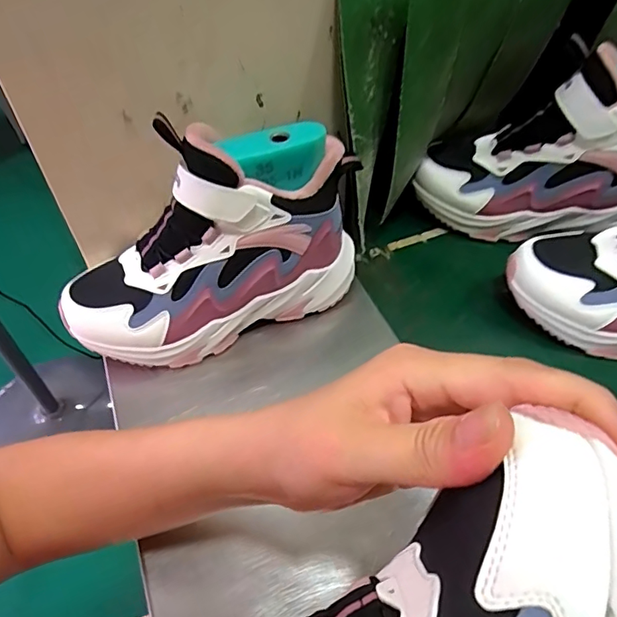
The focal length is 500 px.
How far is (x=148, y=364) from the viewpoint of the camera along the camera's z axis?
1.283ft

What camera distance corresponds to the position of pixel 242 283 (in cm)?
38.9

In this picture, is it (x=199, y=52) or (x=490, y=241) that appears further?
(x=490, y=241)

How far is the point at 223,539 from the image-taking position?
30.4 cm

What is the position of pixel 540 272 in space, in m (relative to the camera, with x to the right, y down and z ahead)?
(0.187, -0.024, 0.442)

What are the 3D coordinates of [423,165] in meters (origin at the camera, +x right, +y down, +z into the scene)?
(0.110, -0.135, 0.539)

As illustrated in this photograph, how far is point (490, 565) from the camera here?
13.2 centimetres

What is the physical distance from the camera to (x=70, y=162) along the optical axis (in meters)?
0.444

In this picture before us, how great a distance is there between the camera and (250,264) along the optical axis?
0.386 metres

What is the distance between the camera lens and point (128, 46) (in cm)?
31.7

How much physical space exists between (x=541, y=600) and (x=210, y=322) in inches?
12.08

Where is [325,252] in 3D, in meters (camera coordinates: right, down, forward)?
(0.010, -0.040, 0.413)

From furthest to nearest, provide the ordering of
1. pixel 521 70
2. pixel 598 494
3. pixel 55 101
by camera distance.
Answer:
pixel 521 70 → pixel 55 101 → pixel 598 494

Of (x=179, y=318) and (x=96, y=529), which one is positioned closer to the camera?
(x=96, y=529)

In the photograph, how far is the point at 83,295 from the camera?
1.271 ft

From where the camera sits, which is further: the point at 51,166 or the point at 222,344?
the point at 51,166

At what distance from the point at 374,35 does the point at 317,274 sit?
0.168m

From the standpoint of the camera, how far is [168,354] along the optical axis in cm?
38.9

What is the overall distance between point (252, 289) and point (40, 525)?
220 mm

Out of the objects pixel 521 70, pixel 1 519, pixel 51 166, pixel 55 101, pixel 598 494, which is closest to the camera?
pixel 598 494

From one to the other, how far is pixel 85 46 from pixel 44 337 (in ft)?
4.072

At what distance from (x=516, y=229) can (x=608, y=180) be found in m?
0.080

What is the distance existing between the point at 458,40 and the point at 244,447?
37.3cm
